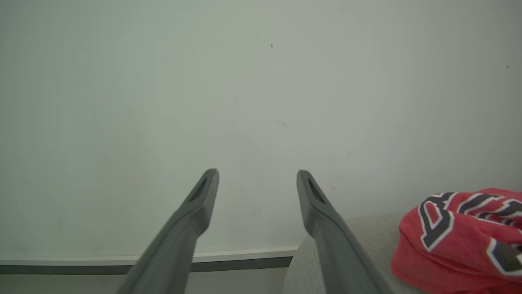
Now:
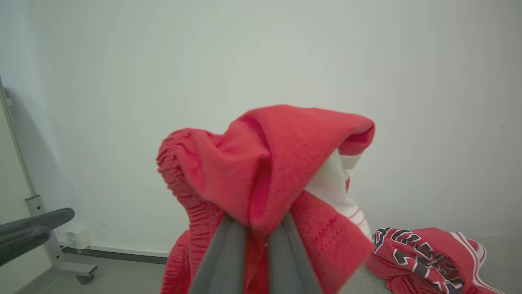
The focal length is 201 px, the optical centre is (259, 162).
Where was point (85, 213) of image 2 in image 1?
out of view
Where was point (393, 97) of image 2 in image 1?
[393, 17]
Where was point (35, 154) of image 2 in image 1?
out of view
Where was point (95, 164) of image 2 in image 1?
out of view
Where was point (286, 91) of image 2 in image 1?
out of view
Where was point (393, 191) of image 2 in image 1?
[382, 153]
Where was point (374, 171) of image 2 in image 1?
[361, 126]
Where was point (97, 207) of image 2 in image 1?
out of view
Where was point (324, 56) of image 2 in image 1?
out of view
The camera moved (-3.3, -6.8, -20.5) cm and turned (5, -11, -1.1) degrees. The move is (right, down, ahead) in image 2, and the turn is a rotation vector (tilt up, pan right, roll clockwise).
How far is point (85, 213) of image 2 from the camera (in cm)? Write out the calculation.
Same point in image 1: out of view, so can't triangulate
Estimated depth: about 87.3 cm
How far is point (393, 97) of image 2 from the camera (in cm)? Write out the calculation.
Same point in image 1: (393, 17)
Lens distortion: too large to triangulate
Estimated depth: about 55.2 cm
